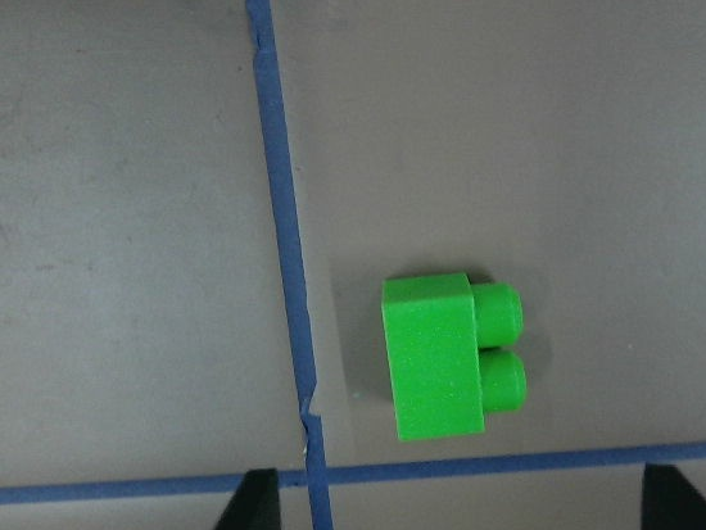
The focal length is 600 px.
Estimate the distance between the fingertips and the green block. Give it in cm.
Around 8.8 centimetres
